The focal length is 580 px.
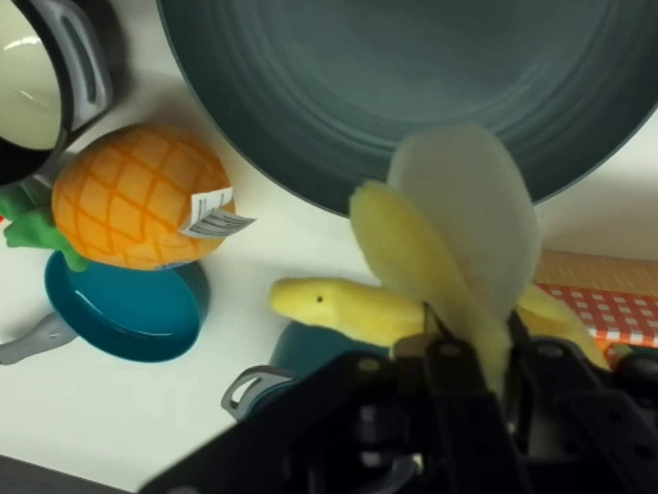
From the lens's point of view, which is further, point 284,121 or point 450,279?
point 284,121

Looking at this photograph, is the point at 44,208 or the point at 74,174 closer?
the point at 74,174

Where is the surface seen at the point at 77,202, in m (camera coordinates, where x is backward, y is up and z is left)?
(-0.317, 0.024, 0.134)

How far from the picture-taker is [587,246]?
14.18 inches

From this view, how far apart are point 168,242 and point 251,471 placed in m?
0.243

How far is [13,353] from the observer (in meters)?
0.501

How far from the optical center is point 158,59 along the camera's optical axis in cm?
34.2

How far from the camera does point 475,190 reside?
14.6cm

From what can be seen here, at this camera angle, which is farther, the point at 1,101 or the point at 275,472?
the point at 1,101

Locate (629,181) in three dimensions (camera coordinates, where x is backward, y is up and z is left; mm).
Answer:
(-330, 38, -174)

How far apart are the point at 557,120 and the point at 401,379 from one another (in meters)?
0.240

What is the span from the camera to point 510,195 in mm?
149

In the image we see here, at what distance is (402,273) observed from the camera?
13.8 centimetres

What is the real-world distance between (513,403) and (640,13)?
0.227 m

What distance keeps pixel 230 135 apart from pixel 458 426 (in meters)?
0.266

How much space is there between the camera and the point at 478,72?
0.313 meters

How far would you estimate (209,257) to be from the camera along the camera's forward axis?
1.426ft
